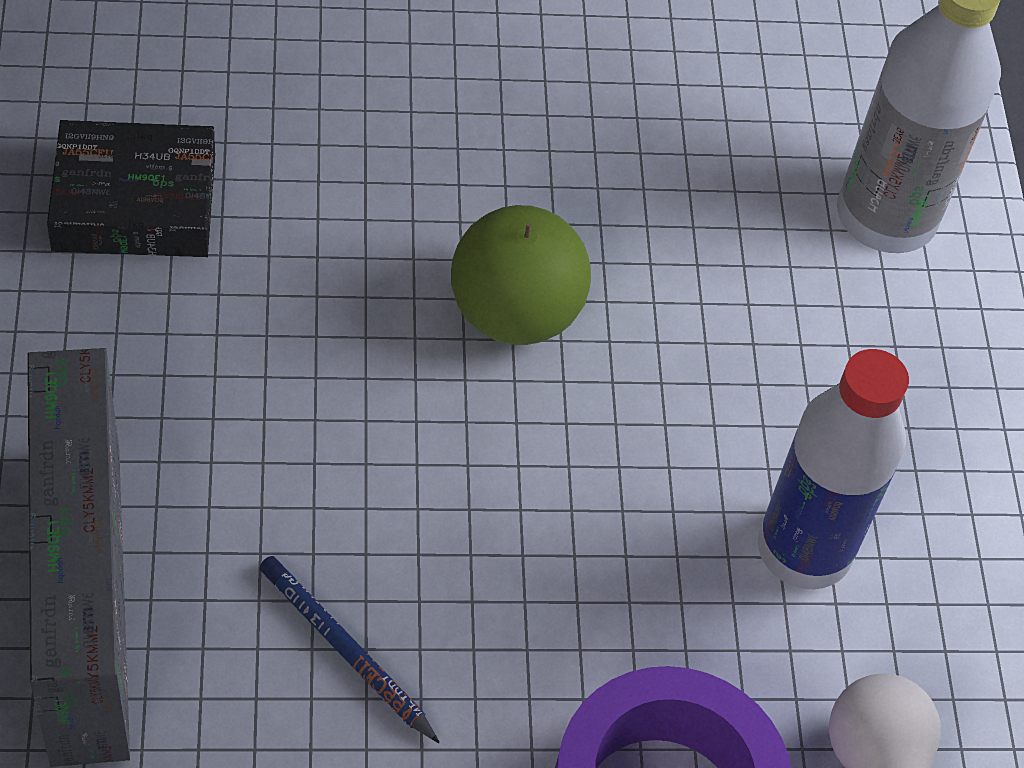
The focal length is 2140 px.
A string stretched from the bottle at <836, 473> to the box at <76, 559> would measure thirty-six centimetres.
Measured point to point, point <301, 608> and point <254, 194> are twenty-seven centimetres apart.
Of point <413, 342> and the box at <76, 559>, the more distant from the viewpoint is point <413, 342>.
